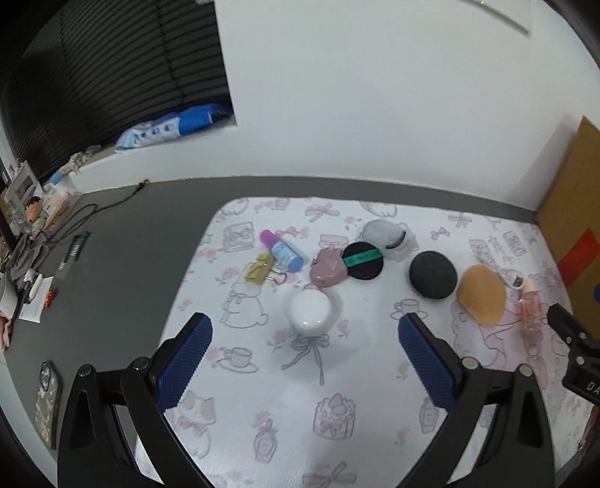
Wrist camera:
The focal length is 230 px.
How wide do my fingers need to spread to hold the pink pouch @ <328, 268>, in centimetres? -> 3.3cm or so.
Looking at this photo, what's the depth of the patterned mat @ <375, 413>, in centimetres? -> Estimated at 14.1cm.
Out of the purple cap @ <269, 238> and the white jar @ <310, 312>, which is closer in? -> The white jar, I think.
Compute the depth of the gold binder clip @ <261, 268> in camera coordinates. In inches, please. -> About 8.9in from the camera.
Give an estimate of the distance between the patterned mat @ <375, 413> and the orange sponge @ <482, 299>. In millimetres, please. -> Looks like 147mm.
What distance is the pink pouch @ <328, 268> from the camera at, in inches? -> The camera is 8.1in from the pink pouch @ <328, 268>.
